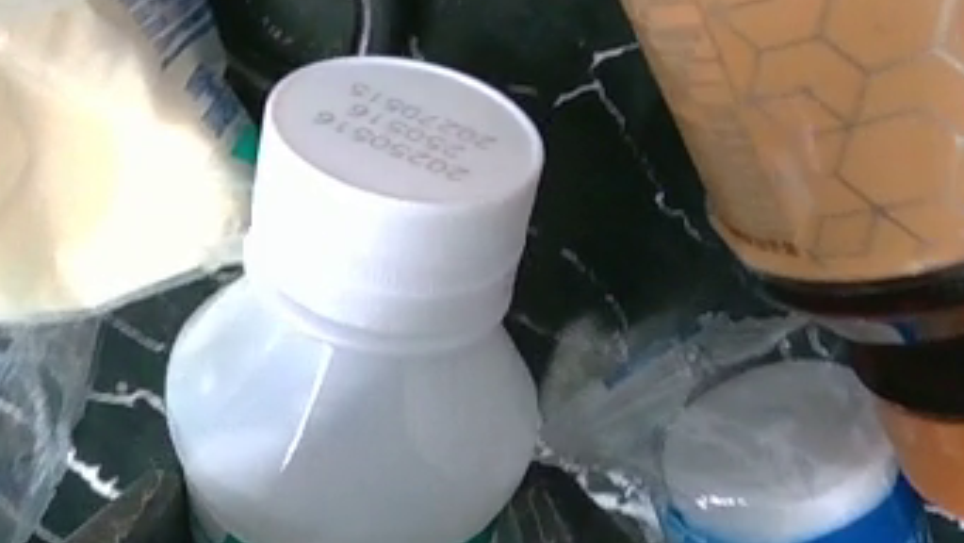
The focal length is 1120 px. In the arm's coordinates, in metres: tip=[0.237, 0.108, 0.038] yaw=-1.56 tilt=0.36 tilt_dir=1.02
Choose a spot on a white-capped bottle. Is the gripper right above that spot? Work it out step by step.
White-capped bottle: pixel (343, 493)
Where the gripper would land: (354, 486)
Gap right in the image ≈ 0.006 m
Gap up in the image ≈ 0.021 m
Image right, in the arm's axes = (cos(yaw), sin(yaw)) = (cos(-1.56), sin(-1.56)) = (0.011, -1.000)
Image up, in the arm's axes = (-sin(yaw), cos(yaw)) = (1.000, 0.011)
Move = gap right · image right + gap up · image up = 0.006 · (0.011, -1.000) + 0.021 · (1.000, 0.011) = (0.021, -0.006) m
New position = tip + move = (0.237, 0.108) + (0.021, -0.006) = (0.258, 0.102) m
Distance to move = √(0.021² + (-0.006)²) = 0.022 m
Lined up (within 0.02 m)? 0.022 ≥ 0.02, so no
